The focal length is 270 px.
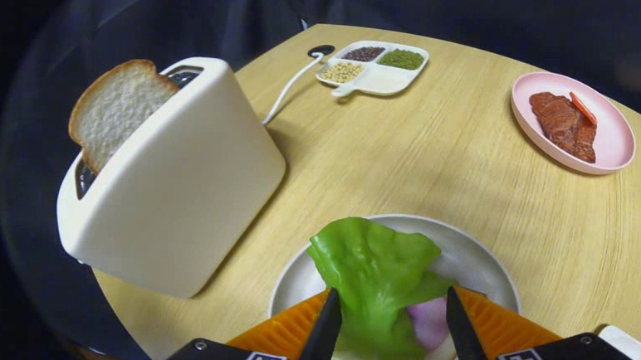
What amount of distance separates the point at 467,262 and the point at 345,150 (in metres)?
0.206

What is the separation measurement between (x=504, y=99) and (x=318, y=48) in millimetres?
409

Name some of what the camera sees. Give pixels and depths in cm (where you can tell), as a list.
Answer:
- white toaster (174, 183): 19.6 cm
- orange strip (584, 107): 22.3 cm
- pink plate (606, 152): 21.2 cm
- bread slice (114, 109)
- round wooden table (437, 154): 29.7 cm
- white plate (475, 263): 19.5 cm

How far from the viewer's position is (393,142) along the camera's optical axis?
1.066 feet

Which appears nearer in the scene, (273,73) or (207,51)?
(273,73)

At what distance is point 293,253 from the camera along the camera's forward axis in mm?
269

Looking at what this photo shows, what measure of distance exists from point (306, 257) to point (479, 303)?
0.496 ft

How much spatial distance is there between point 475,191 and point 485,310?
0.631 ft

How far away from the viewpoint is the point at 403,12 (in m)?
0.625

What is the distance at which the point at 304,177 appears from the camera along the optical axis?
32.5 cm

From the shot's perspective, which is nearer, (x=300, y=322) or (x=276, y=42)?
(x=300, y=322)

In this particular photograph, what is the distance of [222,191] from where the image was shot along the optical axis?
243mm

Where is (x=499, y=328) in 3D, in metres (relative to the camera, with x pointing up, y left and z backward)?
(-0.072, -0.068, -0.078)

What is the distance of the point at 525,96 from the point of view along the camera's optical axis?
303 millimetres

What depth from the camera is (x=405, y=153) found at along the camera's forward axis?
31.0 centimetres

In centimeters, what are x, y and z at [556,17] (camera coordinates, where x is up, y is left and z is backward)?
(39.1, -43.1, -28.8)

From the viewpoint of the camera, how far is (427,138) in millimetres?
315

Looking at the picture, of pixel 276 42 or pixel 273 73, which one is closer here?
pixel 273 73
